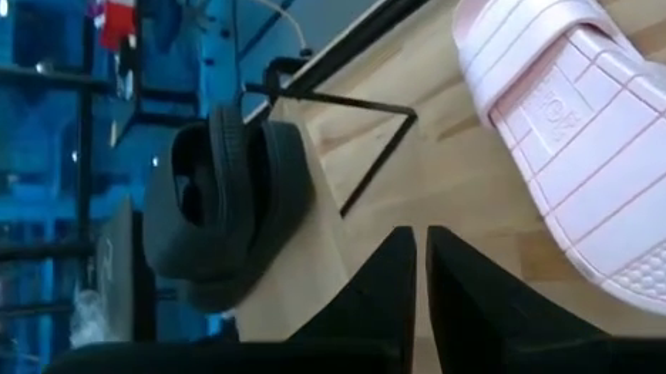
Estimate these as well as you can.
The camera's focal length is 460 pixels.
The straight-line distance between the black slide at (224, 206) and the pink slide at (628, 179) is 23 cm.
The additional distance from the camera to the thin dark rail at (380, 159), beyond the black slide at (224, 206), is 21 cm.
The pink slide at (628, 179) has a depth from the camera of 22 cm.
